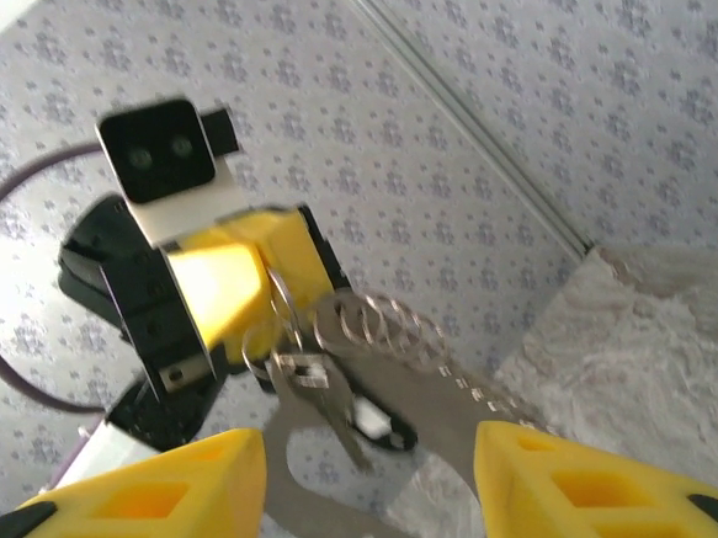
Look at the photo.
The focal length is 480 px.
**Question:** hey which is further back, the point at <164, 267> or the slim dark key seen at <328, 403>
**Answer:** the point at <164, 267>

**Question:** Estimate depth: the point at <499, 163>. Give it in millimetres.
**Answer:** 897mm

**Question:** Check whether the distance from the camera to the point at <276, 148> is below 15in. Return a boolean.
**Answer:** false

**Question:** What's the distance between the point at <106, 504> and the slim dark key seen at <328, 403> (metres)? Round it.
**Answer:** 0.09m

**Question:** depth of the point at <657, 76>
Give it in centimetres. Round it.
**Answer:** 55cm

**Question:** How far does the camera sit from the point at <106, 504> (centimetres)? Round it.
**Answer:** 7cm

